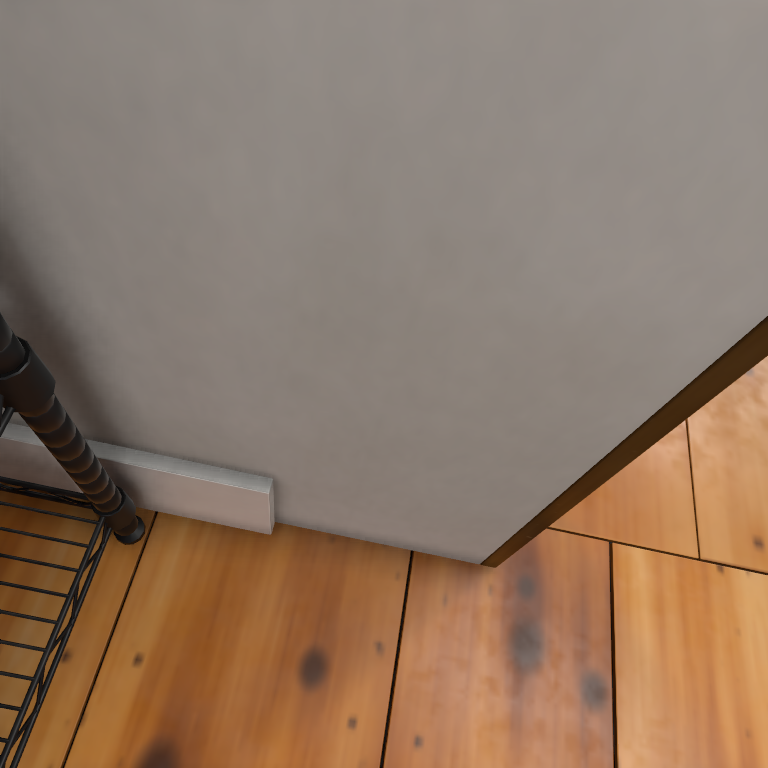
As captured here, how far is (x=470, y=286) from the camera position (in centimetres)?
30.8

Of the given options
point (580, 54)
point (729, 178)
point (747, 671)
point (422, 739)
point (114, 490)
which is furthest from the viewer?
point (747, 671)

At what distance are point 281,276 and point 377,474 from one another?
25.4 cm

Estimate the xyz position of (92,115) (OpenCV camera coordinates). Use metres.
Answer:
(-0.121, -0.111, 0.257)

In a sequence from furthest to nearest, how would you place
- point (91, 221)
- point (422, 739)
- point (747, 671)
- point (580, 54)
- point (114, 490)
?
point (747, 671)
point (422, 739)
point (114, 490)
point (91, 221)
point (580, 54)

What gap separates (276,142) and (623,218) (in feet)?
0.480

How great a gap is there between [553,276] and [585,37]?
11.3 cm

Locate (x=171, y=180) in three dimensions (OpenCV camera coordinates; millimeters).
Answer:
(-96, -92, 280)

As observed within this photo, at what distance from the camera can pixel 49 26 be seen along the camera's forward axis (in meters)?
0.225

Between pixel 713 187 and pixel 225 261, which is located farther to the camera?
pixel 225 261

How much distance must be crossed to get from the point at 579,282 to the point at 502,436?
0.552 ft

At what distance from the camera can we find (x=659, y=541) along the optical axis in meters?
0.761

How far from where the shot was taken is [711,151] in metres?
0.224

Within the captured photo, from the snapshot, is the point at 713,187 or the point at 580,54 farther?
the point at 713,187

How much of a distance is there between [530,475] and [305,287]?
0.253 metres

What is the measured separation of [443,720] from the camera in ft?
2.068

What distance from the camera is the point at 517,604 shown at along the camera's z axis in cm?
69.9

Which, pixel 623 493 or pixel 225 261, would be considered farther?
pixel 623 493

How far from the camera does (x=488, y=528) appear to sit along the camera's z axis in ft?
1.988

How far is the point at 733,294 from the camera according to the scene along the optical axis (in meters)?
0.283

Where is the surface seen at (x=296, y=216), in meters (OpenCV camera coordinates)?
(-0.041, -0.078, 0.287)

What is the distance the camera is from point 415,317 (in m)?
0.337

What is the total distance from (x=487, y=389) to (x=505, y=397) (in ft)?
0.046
